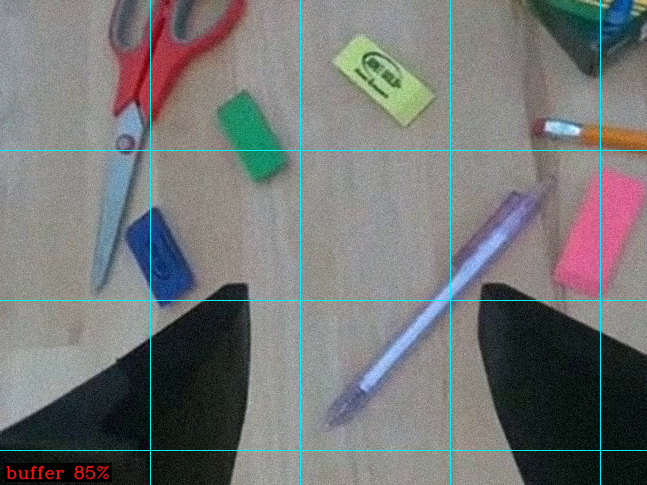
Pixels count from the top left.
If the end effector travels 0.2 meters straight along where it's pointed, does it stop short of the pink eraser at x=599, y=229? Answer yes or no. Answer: no
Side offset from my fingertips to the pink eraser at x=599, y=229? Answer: 0.106 meters to the right, approximately.
